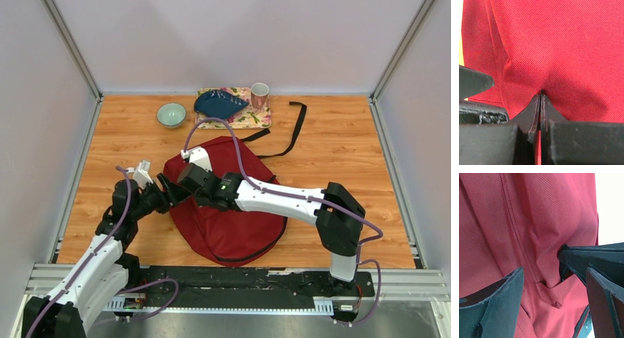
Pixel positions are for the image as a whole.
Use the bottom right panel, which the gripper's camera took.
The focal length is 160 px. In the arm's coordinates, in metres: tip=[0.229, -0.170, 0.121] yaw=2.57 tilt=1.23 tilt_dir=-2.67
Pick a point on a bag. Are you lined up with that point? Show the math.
Bag: pixel (471, 227)
Where the gripper would land, going straight down: (535, 268)
Error right in the picture ≈ -0.053 m
Error up in the picture ≈ 0.036 m
Picture right, in the arm's axes = (cos(yaw), sin(yaw)) = (cos(2.57), sin(2.57)) = (-0.841, 0.541)
Picture up, in the arm's axes = (-sin(yaw), cos(yaw)) = (-0.541, -0.841)
Move = error right × picture right + error up × picture up = -0.053 × (-0.841, 0.541) + 0.036 × (-0.541, -0.841) = (0.025, -0.059) m
Target = tip + move = (0.229, -0.170) + (0.025, -0.059) = (0.254, -0.229) m
Distance to move = √(0.025² + (-0.059)²) = 0.064 m
Lined up (within 0.02 m)? 0.064 ≥ 0.02, so no
